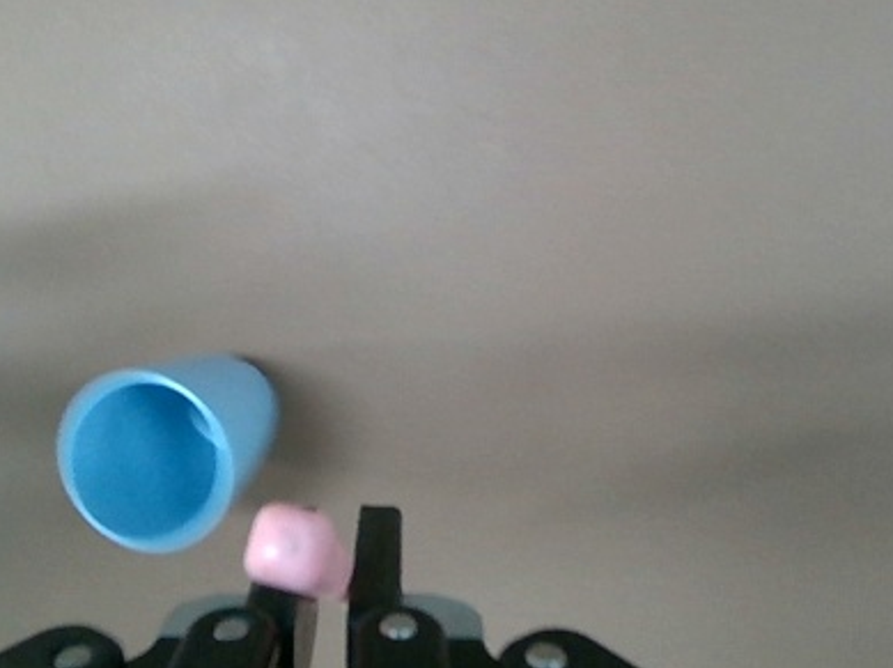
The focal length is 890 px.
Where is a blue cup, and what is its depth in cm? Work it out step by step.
Location: (161, 444)
Edges: (63, 475), (271, 438)
Span in pixels = √((271 - 63)² + (475 - 438)²) = 211 px
Physical span ≈ 9.7 cm
Depth = focal length × physical span / span in pixels = 890 × 9.7 / 211 = 40.9 cm
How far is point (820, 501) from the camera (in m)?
0.44
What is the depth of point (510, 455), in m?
0.46
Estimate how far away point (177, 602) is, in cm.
50.4
